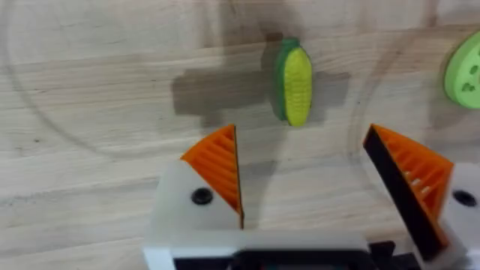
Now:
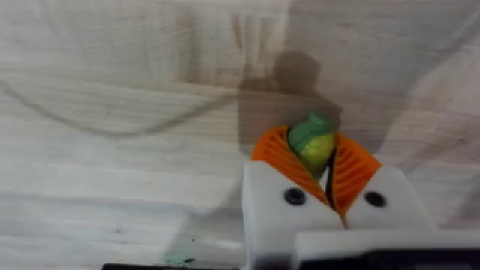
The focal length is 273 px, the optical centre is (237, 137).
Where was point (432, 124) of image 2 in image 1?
[373, 44]
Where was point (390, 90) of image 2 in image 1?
[336, 24]
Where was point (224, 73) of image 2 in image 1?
[226, 36]
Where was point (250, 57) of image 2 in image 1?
[241, 20]
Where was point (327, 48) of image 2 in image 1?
[288, 3]
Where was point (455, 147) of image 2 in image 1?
[395, 59]
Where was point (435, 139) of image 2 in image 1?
[379, 55]
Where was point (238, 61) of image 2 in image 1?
[233, 25]
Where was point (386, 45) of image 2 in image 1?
out of view
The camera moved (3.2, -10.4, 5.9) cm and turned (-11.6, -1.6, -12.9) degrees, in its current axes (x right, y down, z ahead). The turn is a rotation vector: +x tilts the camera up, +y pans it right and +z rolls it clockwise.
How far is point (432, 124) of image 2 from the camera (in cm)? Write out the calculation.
Same point in image 1: (373, 44)
Lens distortion: small
Without the rotation = (373, 44) rotated by (11.6, 1.6, 12.9) degrees = (420, 14)
Disparity in y = 14 - 124 = -110 px
Pixels from centre = 14 - 137 = -123 px
Depth = (focal length * move down - pixels from centre * move ahead) / disparity = (273 * (-10.4) - (-123) * 5.9) / (-110) = (-2839.2 - (-725.7)) / (-110) = -2113.5 / (-110) = 19.2 cm
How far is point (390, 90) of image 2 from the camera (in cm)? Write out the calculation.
Same point in image 1: (336, 24)
Lens distortion: small
Without the rotation = (336, 24) rotated by (11.6, 1.6, 12.9) degrees = (388, -19)
Disparity in y = -19 - 90 = -109 px
Pixels from centre = -19 - 137 = -156 px
Depth = (focal length * move down - pixels from centre * move ahead) / disparity = (273 * (-10.4) - (-156) * 5.9) / (-109) = (-2839.2 - (-920.4)) / (-109) = -1918.8 / (-109) = 17.6 cm
